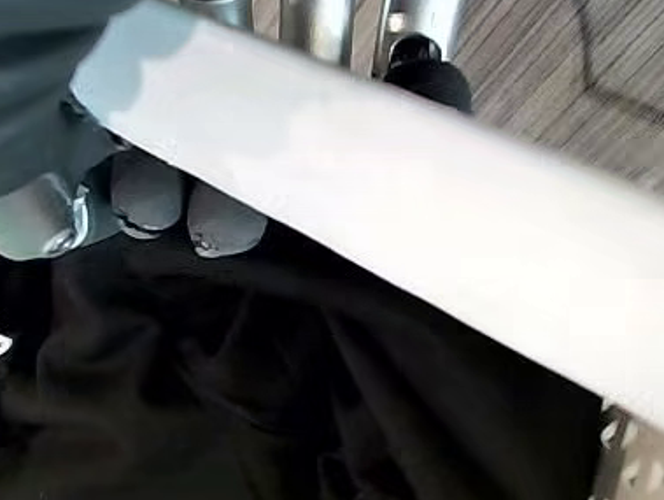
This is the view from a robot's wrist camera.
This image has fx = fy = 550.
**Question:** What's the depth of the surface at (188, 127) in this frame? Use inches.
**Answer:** approx. 3.5 in

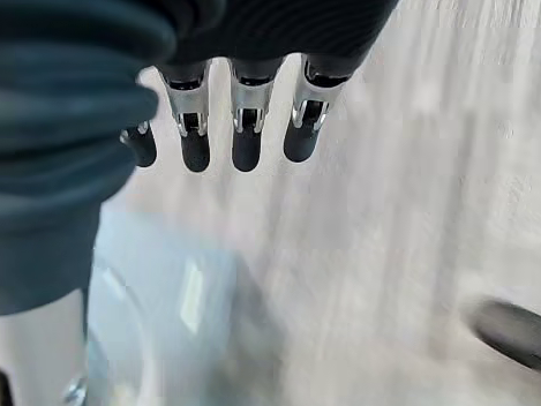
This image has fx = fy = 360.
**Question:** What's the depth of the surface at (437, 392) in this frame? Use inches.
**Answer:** approx. 20.7 in

